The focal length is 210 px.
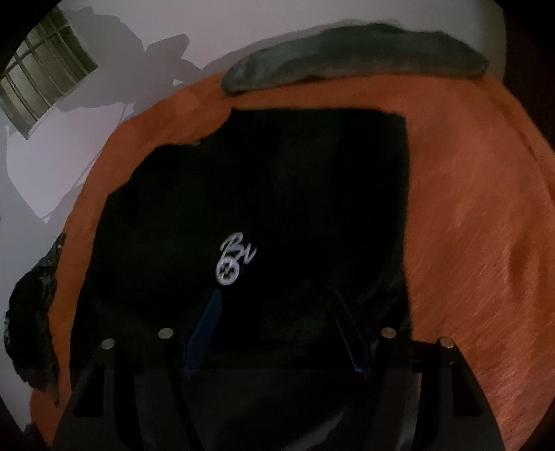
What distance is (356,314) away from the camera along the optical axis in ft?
0.290

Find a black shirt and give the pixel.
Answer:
[278, 208]

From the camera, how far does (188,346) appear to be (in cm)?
7.1

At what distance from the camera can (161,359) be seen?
0.194 feet

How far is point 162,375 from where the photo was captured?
0.171ft

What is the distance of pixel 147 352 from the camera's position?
61mm

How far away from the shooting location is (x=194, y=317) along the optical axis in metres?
0.088

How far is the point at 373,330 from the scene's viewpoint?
0.076m
